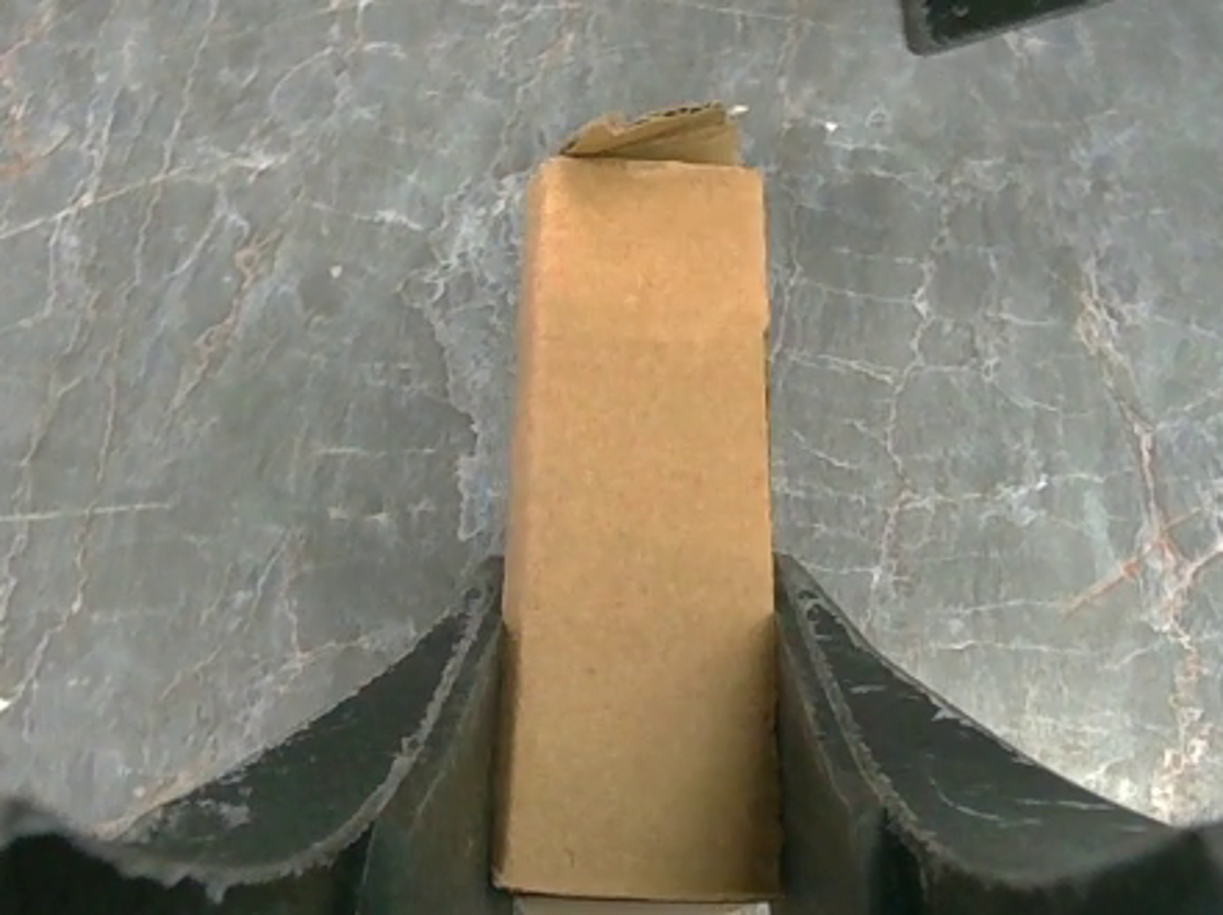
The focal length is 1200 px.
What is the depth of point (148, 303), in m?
0.286
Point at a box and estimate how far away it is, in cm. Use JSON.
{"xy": [642, 572], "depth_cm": 11.9}
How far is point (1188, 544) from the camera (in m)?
0.259
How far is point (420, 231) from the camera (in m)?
0.294
